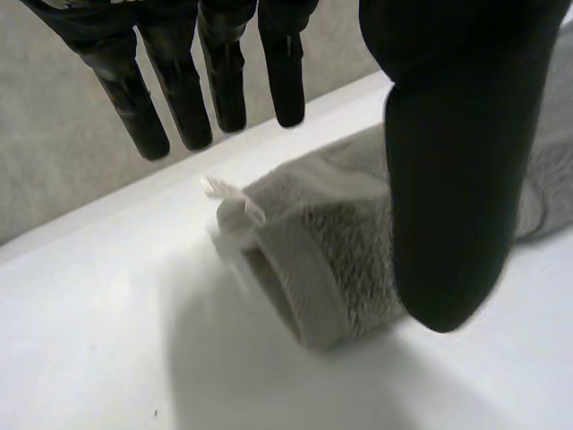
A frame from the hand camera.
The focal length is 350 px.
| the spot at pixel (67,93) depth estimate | 53 centimeters |
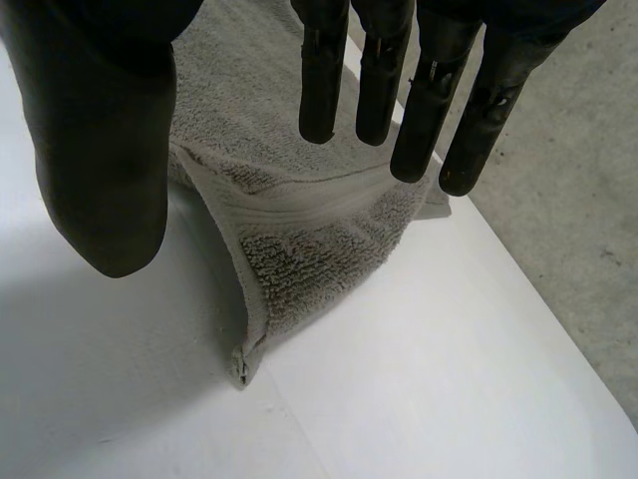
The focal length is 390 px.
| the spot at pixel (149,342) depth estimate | 14 centimeters |
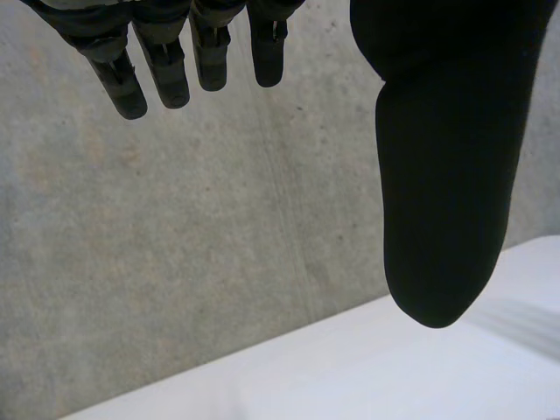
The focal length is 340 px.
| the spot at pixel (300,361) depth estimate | 58 centimeters |
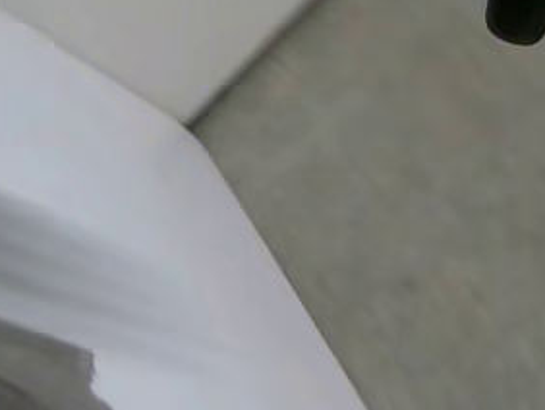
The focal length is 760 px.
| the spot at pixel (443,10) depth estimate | 79 centimeters |
